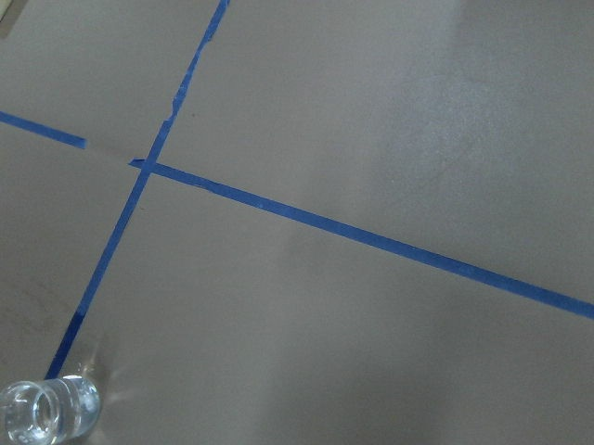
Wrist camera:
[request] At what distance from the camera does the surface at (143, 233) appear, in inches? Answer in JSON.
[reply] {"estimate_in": 14.6}
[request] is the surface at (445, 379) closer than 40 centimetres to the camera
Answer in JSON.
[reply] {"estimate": true}
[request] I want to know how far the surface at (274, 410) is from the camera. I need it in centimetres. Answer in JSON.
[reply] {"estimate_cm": 32.0}
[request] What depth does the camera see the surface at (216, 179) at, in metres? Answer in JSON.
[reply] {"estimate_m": 0.371}
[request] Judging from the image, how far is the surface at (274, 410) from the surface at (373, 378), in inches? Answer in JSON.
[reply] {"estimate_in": 3.1}
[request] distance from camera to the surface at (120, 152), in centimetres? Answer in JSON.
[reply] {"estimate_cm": 39.3}
